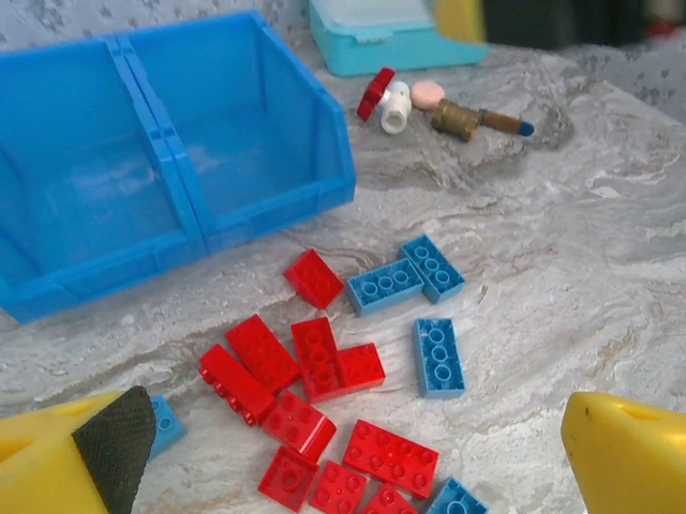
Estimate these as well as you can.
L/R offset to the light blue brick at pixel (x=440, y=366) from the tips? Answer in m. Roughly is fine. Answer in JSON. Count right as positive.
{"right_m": 0.07}
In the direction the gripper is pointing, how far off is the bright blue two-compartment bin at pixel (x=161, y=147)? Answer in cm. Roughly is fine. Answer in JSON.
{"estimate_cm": 26}
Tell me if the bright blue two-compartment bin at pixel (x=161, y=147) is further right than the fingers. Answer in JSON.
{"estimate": false}
